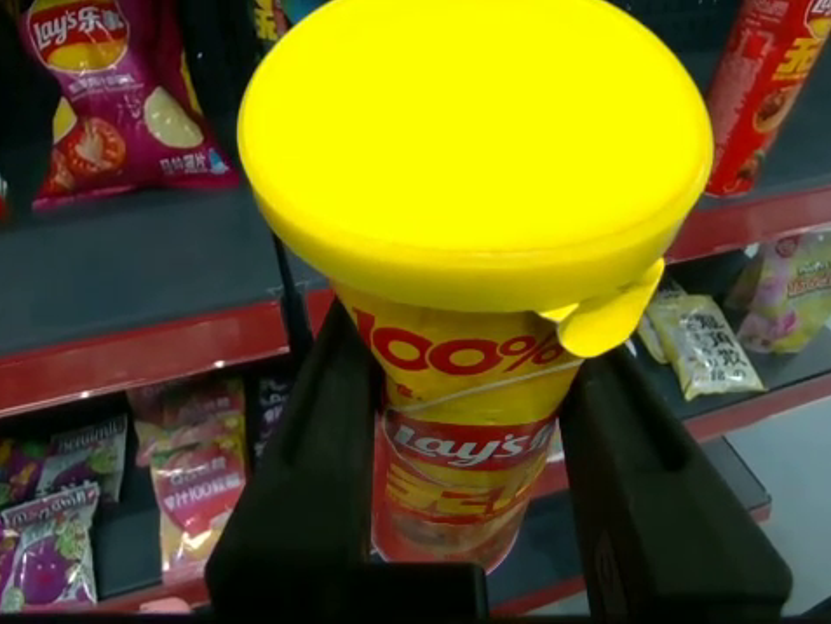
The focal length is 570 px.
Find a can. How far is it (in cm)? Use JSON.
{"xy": [781, 28], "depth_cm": 42.5}
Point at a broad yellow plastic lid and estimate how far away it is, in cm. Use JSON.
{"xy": [476, 128], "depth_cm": 6.8}
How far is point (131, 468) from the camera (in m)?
0.76
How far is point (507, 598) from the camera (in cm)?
104.7
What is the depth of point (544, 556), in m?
1.09
